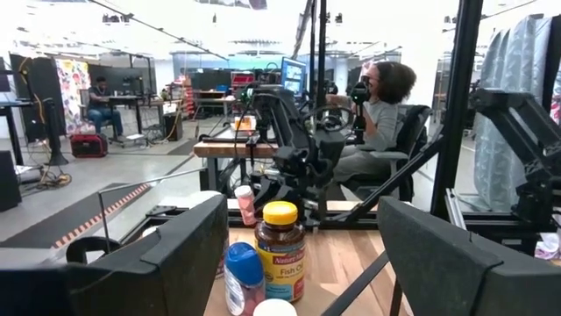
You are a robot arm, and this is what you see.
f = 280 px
For the fingertips to be even with the amber bottle, the arm must advance 21.9 centimeters.
To point right at the amber bottle, I need to shift 1.3 centimeters left and 18.8 centimeters down.
